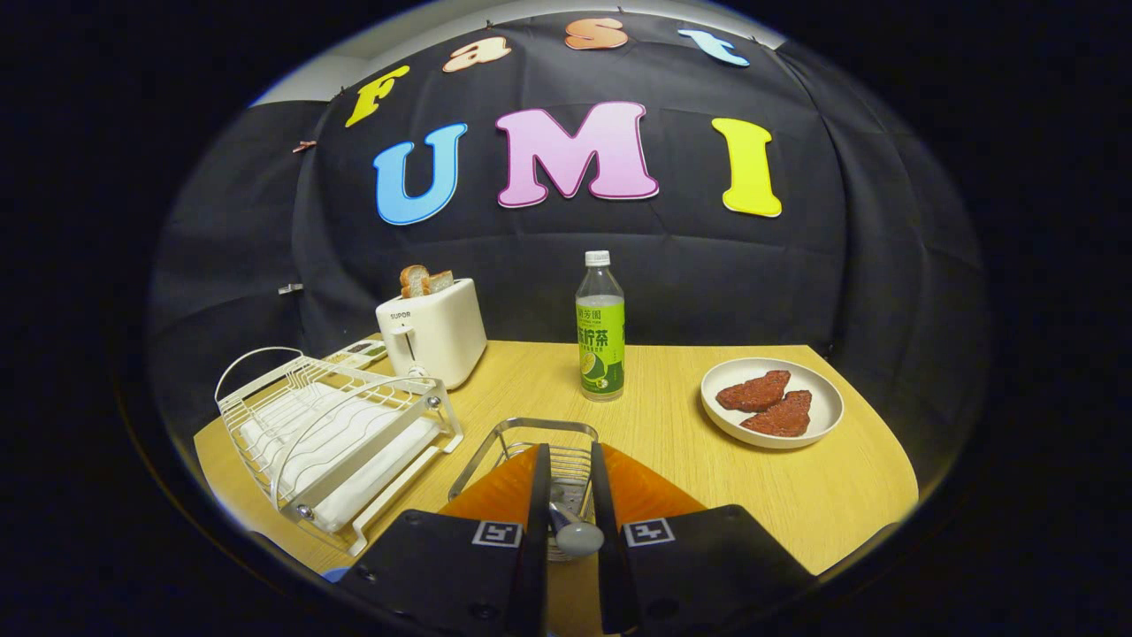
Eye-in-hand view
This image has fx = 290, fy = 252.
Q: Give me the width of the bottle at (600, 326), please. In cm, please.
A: 5.7 cm
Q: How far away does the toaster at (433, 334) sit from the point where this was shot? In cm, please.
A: 36.8 cm
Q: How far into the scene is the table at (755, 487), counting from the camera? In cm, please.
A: 18.9 cm
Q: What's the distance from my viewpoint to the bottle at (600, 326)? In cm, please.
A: 33.1 cm
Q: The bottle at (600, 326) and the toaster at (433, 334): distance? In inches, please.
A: 8.9 in
